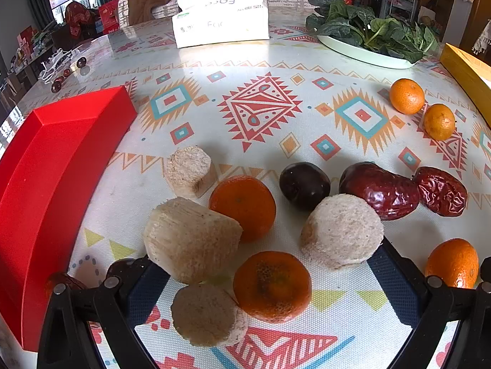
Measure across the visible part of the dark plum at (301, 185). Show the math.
Real size: about 2.4 cm
Edge pixels: (287, 199), (320, 168)
Size in the image = sqrt((320 - 287)^2 + (199 - 168)^2) = 45 px
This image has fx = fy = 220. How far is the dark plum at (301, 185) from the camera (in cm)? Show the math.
Depth = focal length * real size / size in the image = 220 * 2.4 / 45 = 11.7 cm
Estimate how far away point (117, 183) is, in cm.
13.5
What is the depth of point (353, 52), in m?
0.237
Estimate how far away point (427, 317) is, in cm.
4.6
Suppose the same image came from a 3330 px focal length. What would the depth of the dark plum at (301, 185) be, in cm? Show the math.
Depth = focal length * real size / size in the image = 3330 * 2.4 / 45 = 177.6 cm
